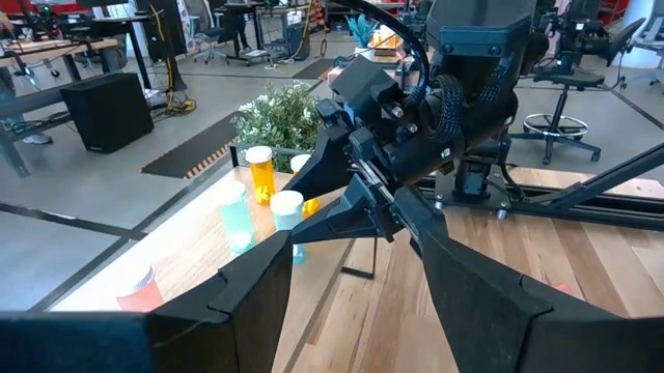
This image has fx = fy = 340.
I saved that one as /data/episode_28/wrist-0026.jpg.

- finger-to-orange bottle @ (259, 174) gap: 0.27 m
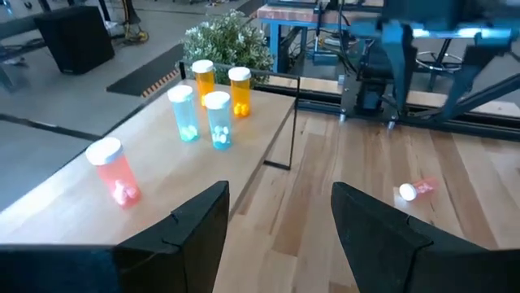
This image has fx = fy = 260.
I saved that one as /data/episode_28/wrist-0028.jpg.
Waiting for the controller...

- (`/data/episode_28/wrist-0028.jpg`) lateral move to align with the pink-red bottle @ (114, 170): Left 0.13 m
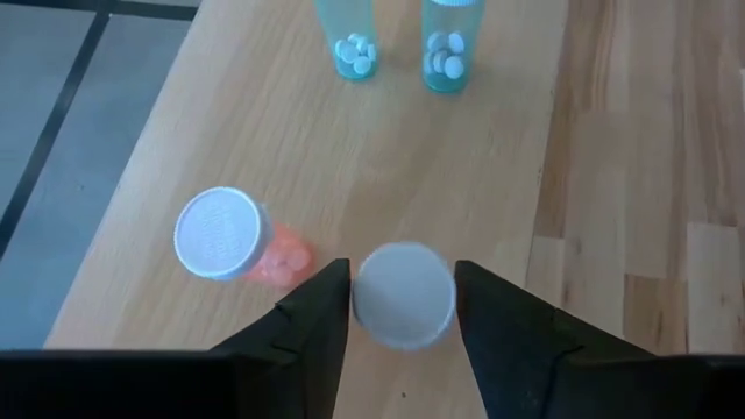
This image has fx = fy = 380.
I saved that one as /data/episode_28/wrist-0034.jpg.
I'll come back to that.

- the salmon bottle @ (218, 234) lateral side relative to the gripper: Left
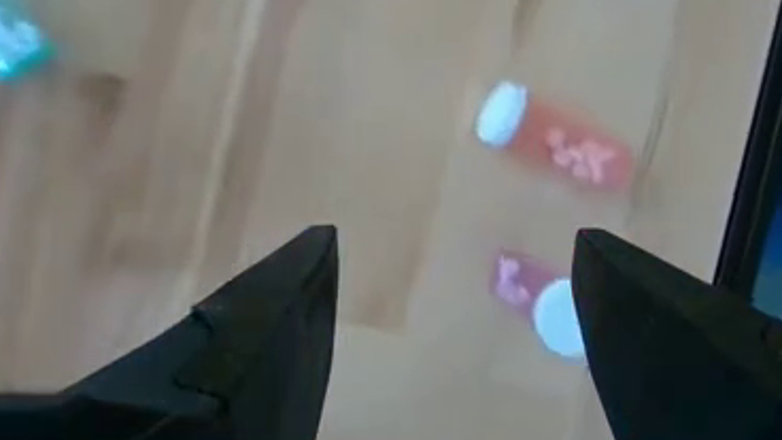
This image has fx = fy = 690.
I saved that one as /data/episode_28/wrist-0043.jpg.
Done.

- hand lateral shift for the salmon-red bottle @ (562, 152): Right 0.06 m
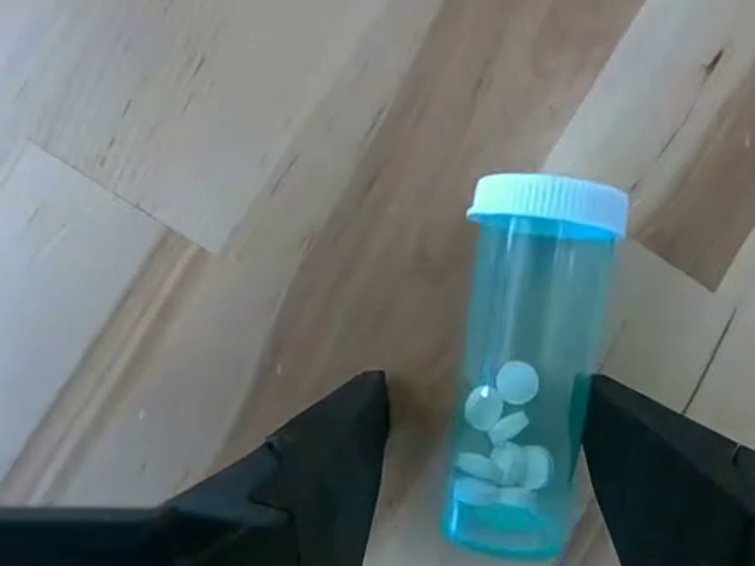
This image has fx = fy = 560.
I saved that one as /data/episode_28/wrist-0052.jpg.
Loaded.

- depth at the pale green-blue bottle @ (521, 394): 0.10 m
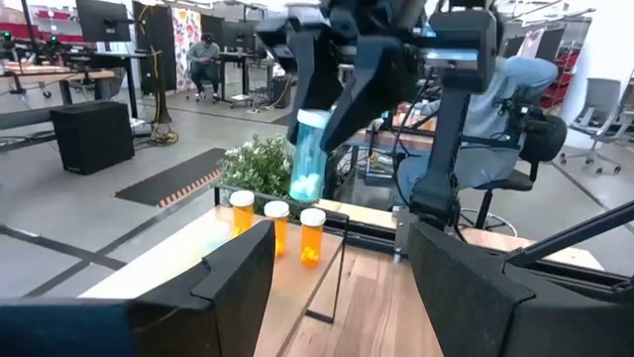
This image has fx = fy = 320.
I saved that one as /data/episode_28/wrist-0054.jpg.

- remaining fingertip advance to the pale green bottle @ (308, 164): 0.10 m
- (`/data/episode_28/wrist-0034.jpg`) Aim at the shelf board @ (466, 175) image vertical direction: Up
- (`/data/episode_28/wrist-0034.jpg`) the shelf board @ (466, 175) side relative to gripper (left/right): Right
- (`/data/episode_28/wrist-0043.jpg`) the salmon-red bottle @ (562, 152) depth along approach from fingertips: 0.20 m
